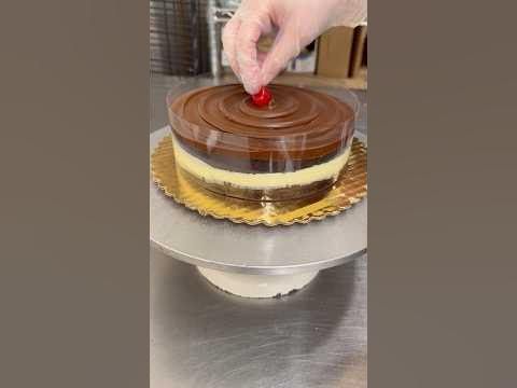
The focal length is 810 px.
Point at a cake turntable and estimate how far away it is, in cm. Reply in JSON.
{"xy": [253, 245], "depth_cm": 91.2}
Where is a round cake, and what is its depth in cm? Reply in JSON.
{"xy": [262, 140], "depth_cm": 93.0}
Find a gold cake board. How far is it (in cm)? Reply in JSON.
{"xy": [261, 210], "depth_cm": 96.1}
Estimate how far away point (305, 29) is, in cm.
103.3
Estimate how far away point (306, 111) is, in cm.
101.5
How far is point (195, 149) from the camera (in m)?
0.967
